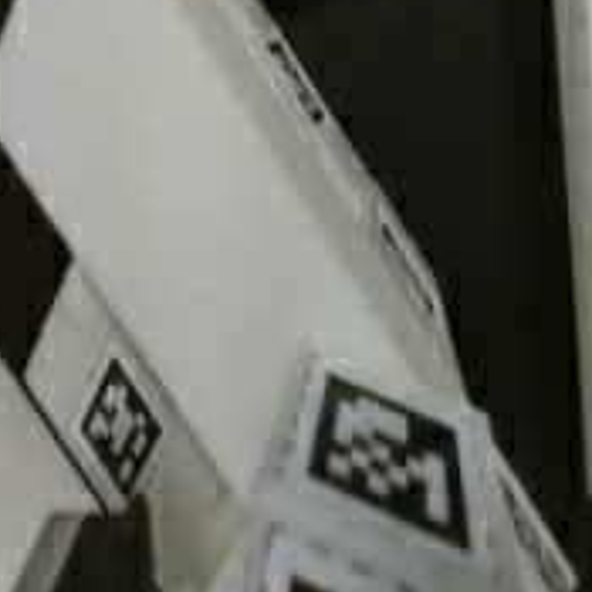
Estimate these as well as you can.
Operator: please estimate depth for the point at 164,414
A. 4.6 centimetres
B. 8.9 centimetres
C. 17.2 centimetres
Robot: C. 17.2 centimetres
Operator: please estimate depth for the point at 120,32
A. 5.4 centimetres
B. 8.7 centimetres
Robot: B. 8.7 centimetres
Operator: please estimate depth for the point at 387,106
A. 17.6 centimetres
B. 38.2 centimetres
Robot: A. 17.6 centimetres
